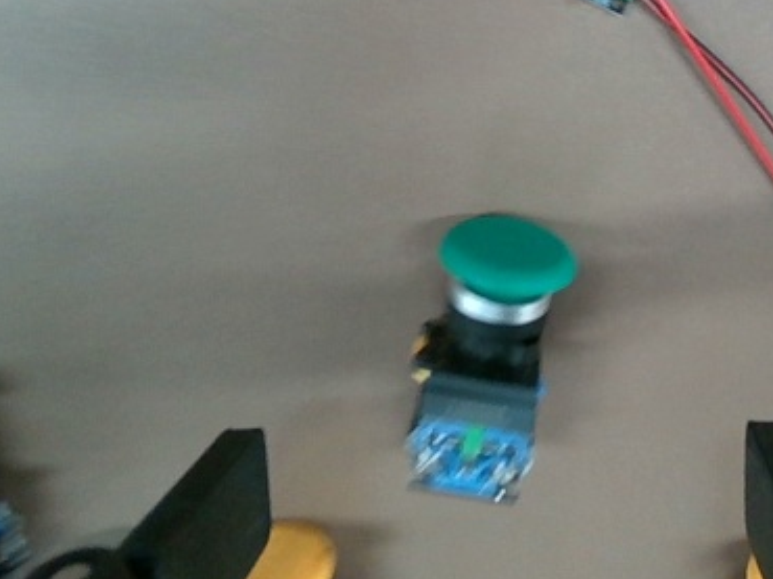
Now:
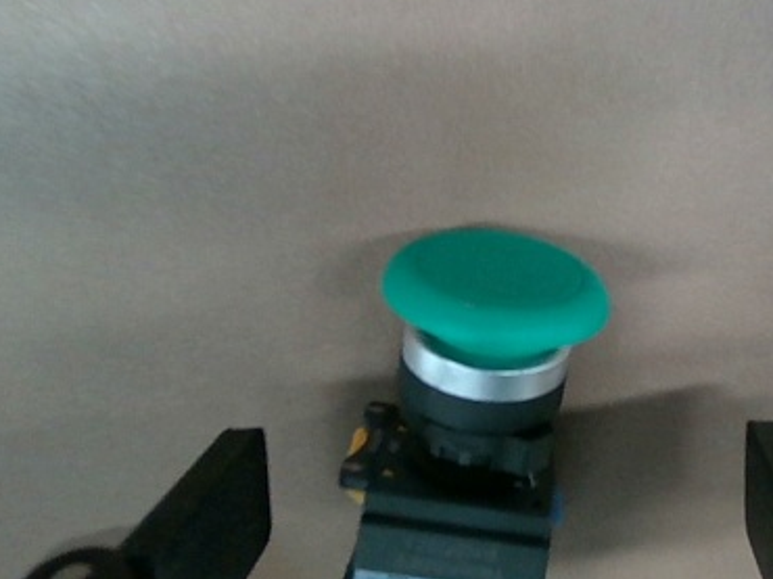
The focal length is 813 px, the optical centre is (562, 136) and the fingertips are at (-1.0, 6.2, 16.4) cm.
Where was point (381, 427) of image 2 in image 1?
[433, 337]
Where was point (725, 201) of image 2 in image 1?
[655, 202]
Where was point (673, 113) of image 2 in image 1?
[623, 147]
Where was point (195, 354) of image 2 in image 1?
[316, 287]
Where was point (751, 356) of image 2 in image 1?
[668, 296]
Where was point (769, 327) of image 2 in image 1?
[681, 278]
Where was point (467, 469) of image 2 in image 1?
[487, 362]
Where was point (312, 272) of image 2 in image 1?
[391, 240]
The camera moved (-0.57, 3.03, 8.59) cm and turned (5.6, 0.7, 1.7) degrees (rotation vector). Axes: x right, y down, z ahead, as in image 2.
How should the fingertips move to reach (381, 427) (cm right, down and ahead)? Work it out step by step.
In image 1: (433, 337)
Lens distortion: small
Without the rotation = (433, 337) rotated by (-5.6, -0.7, -1.7) degrees = (426, 428)
Shift in x = 426 - 381 = 45 px
Pixels from centre = 426 - 562 = -136 px
Depth = (focal length × move right - pixels from centre × move ahead) / shift = (813 × (-0.57) - (-136) × 8.59) / 45 = (-463.41 - (-1168.24)) / 45 = 704.83 / 45 = 15.7 cm
Right of the camera = (x - centre x) × depth / focal length = (381 - 562) × 15.7 / 813 = -3.5 cm
Down from the camera = (y - centre y) × depth / focal length = (427 - 136) × 15.7 / 813 = 5.6 cm
From the fingertips = (right, down, depth) - fingertips = (-3.5, 5.6, 15.7) - (-1.0, 6.2, 16.4) = (-2.5, -0.6, -0.7) cm
Between the fingers? maybe
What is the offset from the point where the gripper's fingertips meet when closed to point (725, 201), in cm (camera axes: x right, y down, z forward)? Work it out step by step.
In image 1: (655, 202)
Lens distortion: small
Without the rotation = (655, 202) rotated by (-5.6, -0.7, -1.7) degrees = (649, 280)
Shift in y = 280 - 201 = 79 px
Pixels from centre = 280 - 136 = 144 px
Depth = (focal length × move down - pixels from centre × move ahead) / shift = (813 × 3.03 - 144 × 8.59) / 79 = (2463.39 - 1236.96) / 79 = 1226.43 / 79 = 15.5 cm
Right of the camera = (x - centre x) × depth / focal length = (725 - 562) × 15.5 / 813 = 3.1 cm
Down from the camera = (y - centre y) × depth / focal length = (201 - 136) × 15.5 / 813 = 1.2 cm
From the fingertips = (right, down, depth) - fingertips = (3.1, 1.2, 15.5) - (-1.0, 6.2, 16.4) = (4.1, -5.0, -0.9) cm
Between the fingers? no
